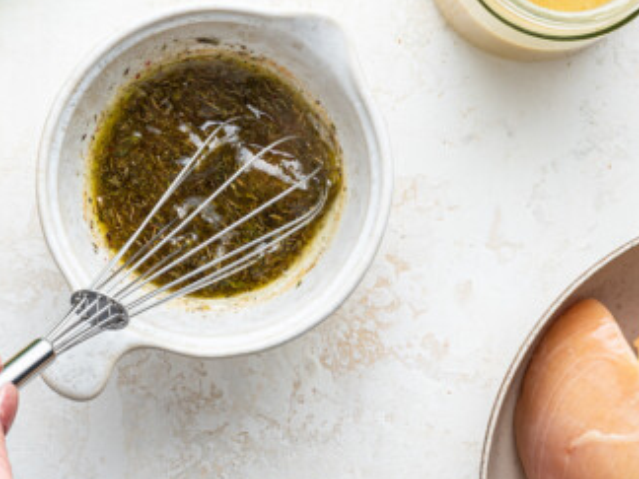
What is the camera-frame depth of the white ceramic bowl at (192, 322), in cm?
48.8
